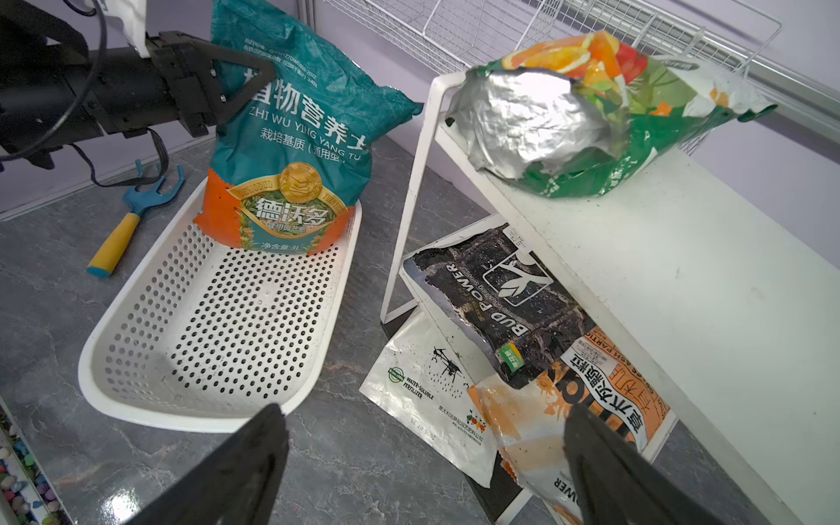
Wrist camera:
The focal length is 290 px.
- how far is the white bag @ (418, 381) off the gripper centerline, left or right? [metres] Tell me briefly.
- About 0.008m to the left.
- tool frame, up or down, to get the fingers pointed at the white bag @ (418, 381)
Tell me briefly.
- It's down.
